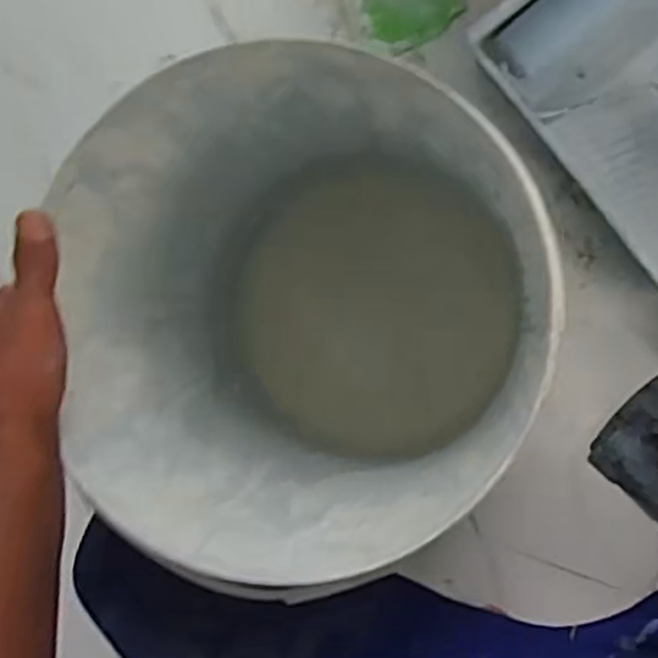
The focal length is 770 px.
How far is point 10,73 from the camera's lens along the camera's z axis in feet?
2.96

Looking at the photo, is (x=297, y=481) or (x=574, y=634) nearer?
(x=574, y=634)

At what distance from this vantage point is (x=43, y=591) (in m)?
0.42

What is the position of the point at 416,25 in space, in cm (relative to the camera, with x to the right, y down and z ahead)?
(9.4, -31.8, 78.0)

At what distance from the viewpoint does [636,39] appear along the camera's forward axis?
71.3 centimetres

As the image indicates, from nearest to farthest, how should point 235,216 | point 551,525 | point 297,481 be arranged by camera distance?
point 297,481 → point 235,216 → point 551,525

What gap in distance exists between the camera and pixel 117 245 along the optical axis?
57.2 centimetres

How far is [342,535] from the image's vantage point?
20.11 inches

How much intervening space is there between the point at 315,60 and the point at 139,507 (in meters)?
0.29

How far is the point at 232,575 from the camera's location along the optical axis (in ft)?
1.54

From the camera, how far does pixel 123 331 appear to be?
1.924ft

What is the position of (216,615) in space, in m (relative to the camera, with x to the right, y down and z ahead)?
(-0.071, 0.190, 0.542)

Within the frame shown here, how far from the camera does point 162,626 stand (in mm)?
555

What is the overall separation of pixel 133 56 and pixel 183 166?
1.236 ft

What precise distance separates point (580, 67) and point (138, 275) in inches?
18.20

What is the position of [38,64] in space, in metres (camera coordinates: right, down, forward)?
(-0.316, -0.298, 0.901)

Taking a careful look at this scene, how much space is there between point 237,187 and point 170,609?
326 millimetres

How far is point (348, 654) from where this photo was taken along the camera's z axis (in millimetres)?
521

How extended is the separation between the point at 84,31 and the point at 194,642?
2.179ft

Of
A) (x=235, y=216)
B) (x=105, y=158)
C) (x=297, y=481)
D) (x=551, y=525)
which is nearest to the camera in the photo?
(x=105, y=158)

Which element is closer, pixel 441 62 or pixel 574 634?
pixel 574 634

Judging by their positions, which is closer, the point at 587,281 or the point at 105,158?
the point at 105,158

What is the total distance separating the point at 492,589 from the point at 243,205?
44.4 centimetres
